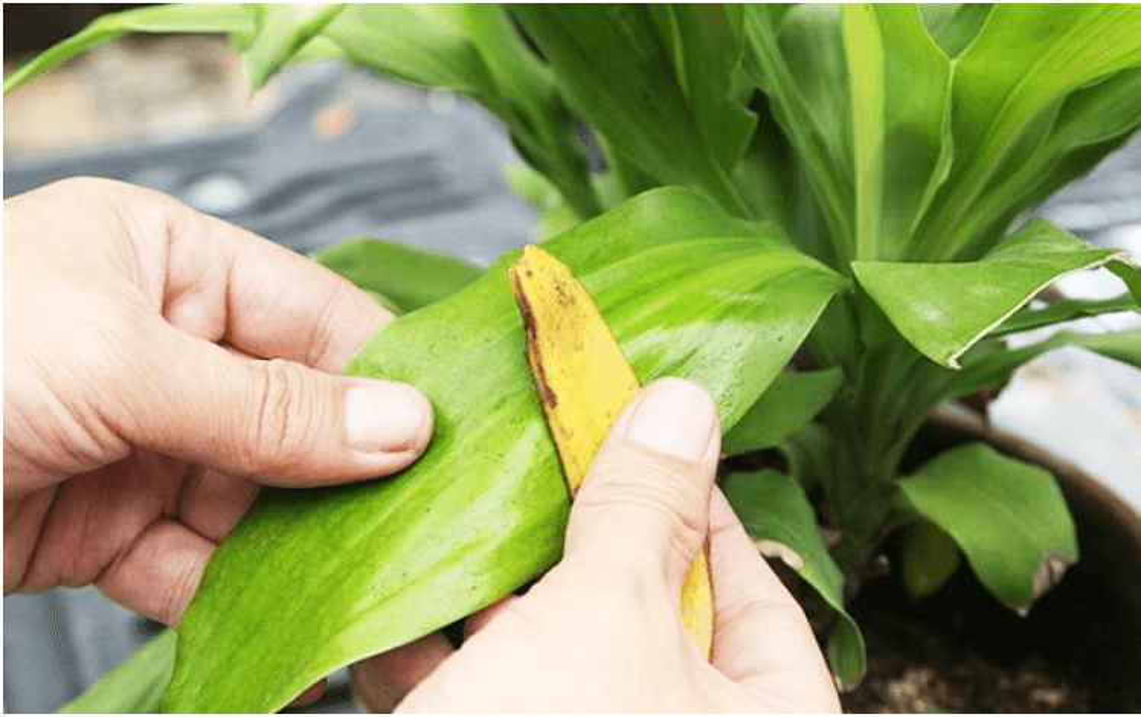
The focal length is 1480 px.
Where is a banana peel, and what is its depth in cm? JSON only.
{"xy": [588, 391], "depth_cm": 34.9}
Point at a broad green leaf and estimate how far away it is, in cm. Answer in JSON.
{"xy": [972, 289], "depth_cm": 33.4}
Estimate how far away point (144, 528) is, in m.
0.450
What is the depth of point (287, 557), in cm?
34.8
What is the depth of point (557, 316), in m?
0.345
